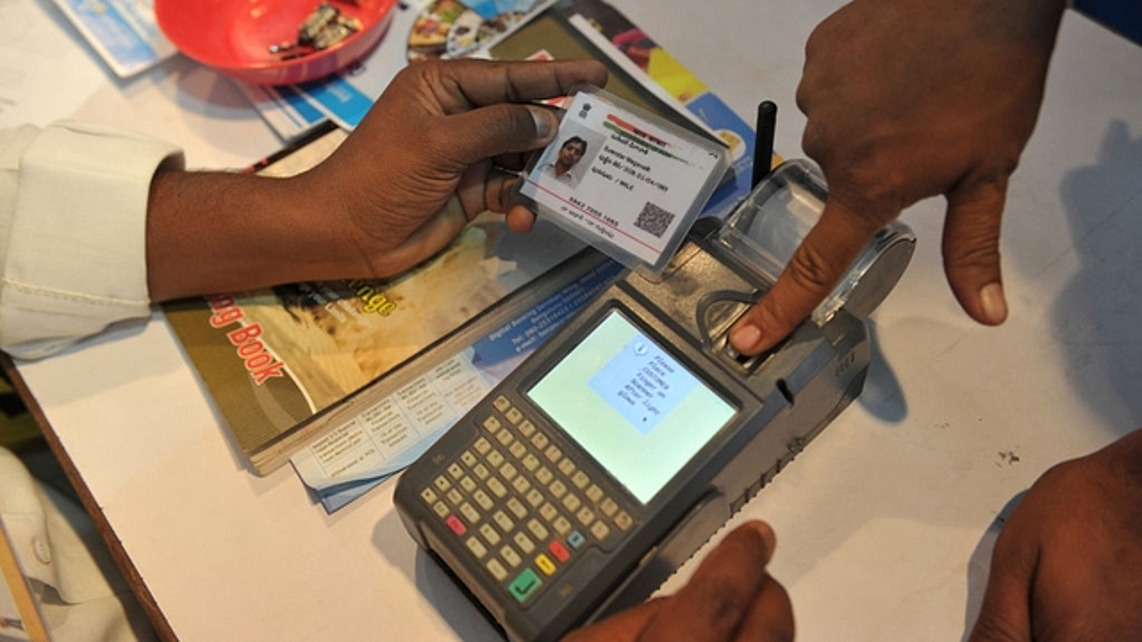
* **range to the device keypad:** 0.61 meters
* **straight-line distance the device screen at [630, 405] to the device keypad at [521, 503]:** 0.06 meters
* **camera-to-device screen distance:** 0.62 meters
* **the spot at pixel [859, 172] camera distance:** 0.61 meters
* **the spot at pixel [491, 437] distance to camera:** 0.62 meters
